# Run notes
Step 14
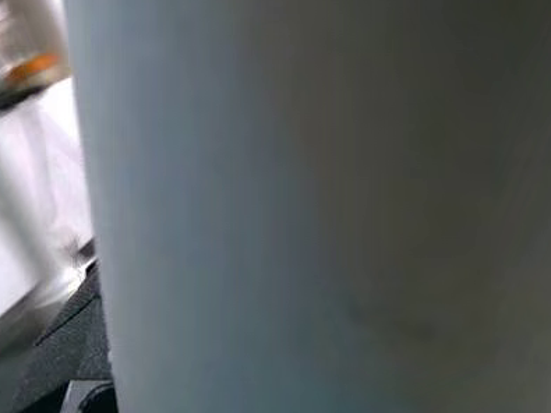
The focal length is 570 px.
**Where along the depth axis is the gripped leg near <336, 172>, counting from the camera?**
Around 4.5 centimeters.

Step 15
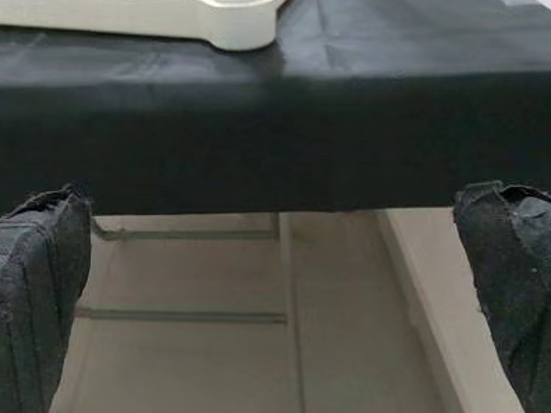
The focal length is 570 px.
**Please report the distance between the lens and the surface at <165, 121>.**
Around 35.4 centimeters.

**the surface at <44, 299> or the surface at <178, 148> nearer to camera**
The surface at <44, 299>.

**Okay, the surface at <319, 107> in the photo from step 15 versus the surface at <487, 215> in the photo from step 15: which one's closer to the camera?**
The surface at <487, 215> in the photo from step 15.

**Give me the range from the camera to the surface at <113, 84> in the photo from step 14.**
Around 4.8 centimeters.

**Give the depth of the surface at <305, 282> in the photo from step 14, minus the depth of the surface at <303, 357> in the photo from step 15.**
-100.3 centimeters.

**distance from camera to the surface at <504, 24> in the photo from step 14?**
Around 4.0 centimeters.

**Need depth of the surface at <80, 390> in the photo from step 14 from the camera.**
Around 6.6 centimeters.

